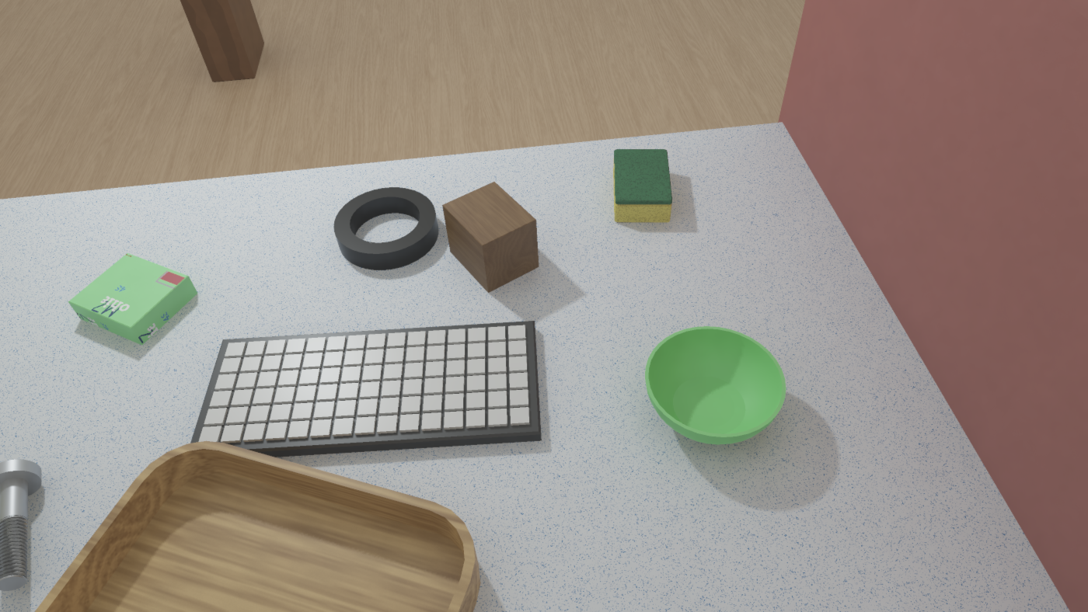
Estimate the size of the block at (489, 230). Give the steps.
Physical size ≈ 9.9 cm
Edges: (471, 192), (514, 279)
Size in the image = sqrt((514 - 471)^2 + (279 - 192)^2) = 97 px
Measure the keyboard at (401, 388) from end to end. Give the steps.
Physical size ≈ 30.0 cm
Edges: (203, 401), (538, 380)
Size in the image = sqrt((538 - 203)^2 + (401 - 380)^2) = 336 px
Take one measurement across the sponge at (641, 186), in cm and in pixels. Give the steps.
Physical size ≈ 6.2 cm
Edges: (613, 186), (670, 186)
Size in the image = 670 - 613 = 57 px
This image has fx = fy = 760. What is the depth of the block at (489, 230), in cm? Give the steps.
Distance from the camera = focal length * physical size / size in the image = 760 * 9.9 / 97 = 77.6 cm
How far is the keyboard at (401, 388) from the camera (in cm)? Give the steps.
Distance from the camera = focal length * physical size / size in the image = 760 * 30.0 / 336 = 67.9 cm
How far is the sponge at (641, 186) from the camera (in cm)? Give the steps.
Distance from the camera = focal length * physical size / size in the image = 760 * 6.2 / 57 = 82.7 cm
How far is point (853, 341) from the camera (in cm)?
71.7
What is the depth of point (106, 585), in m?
0.58
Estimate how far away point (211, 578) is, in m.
0.58
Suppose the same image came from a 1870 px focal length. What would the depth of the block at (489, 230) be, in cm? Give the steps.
Distance from the camera = focal length * physical size / size in the image = 1870 * 9.9 / 97 = 190.9 cm
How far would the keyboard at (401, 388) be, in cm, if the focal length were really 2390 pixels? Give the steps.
Distance from the camera = focal length * physical size / size in the image = 2390 * 30.0 / 336 = 213.4 cm
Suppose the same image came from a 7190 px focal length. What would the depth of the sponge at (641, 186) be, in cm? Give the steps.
Distance from the camera = focal length * physical size / size in the image = 7190 * 6.2 / 57 = 782.1 cm
